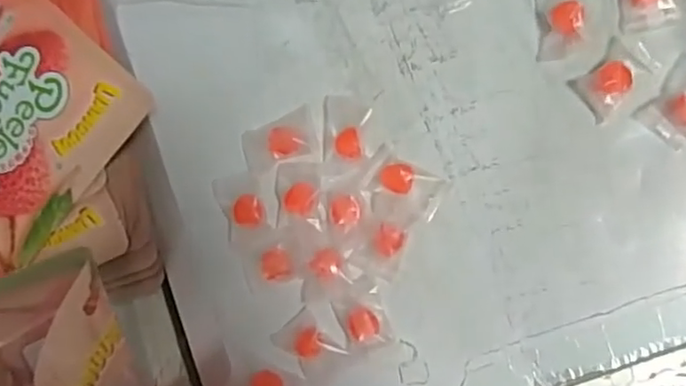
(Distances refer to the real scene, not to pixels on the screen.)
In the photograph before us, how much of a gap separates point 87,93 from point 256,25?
11.9cm

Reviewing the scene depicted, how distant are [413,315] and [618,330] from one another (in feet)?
0.419

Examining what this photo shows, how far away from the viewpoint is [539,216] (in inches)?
14.71

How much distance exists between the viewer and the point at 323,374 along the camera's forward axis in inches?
15.72

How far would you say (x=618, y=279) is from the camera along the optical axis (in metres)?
0.357

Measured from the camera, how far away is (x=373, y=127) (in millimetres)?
404

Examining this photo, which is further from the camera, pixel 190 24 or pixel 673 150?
pixel 190 24

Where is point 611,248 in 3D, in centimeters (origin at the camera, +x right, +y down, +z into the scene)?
(16.7, 3.5, 36.0)

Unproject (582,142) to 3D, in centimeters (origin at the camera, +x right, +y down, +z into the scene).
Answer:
(15.2, -3.2, 36.9)

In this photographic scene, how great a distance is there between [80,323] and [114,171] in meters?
0.166

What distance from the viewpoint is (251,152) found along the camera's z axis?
42.4cm

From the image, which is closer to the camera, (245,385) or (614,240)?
(614,240)

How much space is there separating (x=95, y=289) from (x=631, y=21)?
0.338 m

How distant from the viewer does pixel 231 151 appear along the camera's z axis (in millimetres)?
428

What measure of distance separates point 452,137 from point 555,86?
0.074m

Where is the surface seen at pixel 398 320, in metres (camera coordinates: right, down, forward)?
(0.036, 0.083, 0.390)

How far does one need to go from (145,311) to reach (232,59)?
18.8cm

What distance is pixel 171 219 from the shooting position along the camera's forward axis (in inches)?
17.30

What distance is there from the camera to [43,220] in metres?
0.418

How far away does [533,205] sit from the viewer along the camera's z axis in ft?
1.231

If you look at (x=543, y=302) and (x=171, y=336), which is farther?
(x=171, y=336)
